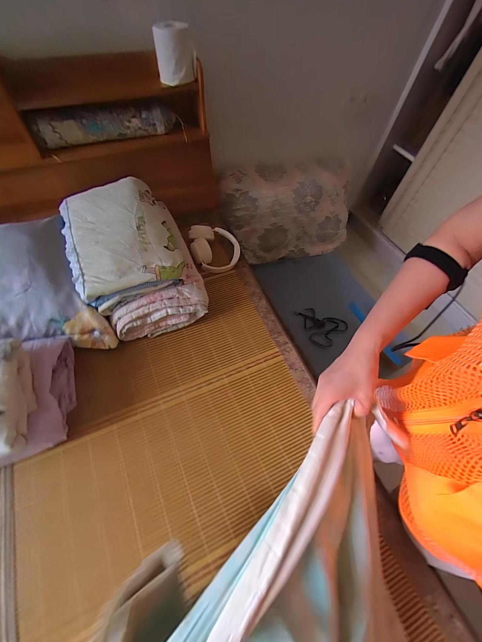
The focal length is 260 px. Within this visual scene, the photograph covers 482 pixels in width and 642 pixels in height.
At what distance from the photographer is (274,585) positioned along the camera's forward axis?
0.954ft

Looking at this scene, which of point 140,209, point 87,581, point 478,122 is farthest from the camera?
point 478,122

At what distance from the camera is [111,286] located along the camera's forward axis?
2.075 feet

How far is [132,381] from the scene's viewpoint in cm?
67.6

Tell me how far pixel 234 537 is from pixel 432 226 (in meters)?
1.675

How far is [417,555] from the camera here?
543mm

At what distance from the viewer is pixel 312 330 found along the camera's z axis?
1181 millimetres

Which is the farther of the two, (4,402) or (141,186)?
(141,186)

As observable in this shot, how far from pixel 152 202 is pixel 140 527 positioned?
834mm

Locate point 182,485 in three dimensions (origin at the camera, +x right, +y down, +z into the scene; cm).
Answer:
(-13.1, 36.9, 57.4)

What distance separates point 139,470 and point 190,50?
1.057 meters

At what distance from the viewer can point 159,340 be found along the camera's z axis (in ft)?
2.405

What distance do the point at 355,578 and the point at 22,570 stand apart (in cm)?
59.6

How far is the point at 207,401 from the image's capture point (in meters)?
0.673

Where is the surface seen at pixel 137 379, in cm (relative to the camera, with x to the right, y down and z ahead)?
(-27.5, 15.6, 68.1)

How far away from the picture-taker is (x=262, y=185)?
1.087 m

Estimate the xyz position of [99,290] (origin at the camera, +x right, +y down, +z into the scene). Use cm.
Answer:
(-34.2, -7.3, 62.2)

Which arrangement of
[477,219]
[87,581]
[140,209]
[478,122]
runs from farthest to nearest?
[478,122]
[140,209]
[87,581]
[477,219]

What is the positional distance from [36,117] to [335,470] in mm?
1010

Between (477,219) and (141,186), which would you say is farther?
(141,186)

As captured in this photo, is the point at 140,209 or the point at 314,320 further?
the point at 314,320

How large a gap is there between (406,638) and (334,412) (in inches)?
20.04

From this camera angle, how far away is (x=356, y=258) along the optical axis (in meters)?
1.378
